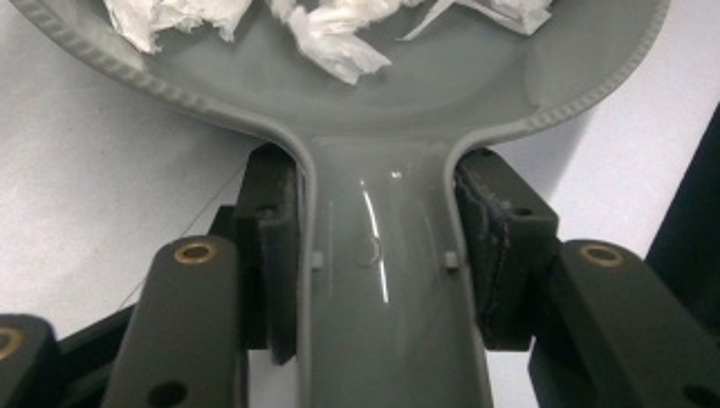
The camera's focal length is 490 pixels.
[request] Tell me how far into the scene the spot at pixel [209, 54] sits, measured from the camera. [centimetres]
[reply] 12.1
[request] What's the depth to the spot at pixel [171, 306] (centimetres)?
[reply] 6.4
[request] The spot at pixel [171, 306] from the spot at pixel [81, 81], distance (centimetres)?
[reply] 8.4
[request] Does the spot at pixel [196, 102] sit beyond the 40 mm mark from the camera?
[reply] yes
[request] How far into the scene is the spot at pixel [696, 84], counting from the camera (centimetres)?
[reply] 17.0
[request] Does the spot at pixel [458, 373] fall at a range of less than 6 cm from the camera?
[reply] no
